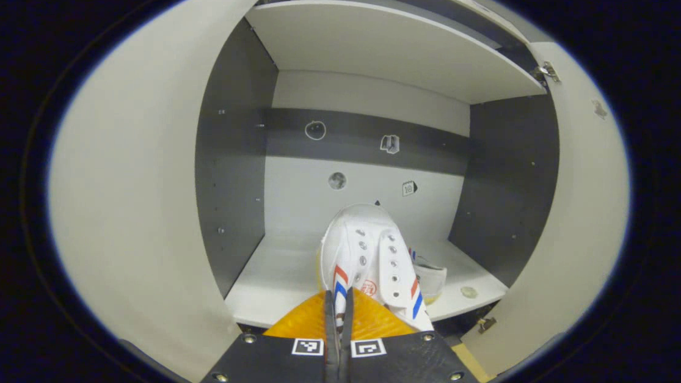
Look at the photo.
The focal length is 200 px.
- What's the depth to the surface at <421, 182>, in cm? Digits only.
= 28.8
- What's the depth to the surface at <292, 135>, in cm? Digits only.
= 25.0
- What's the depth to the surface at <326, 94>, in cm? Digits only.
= 24.3
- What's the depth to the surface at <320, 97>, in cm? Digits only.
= 24.3
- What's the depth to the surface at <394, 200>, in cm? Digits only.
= 29.1
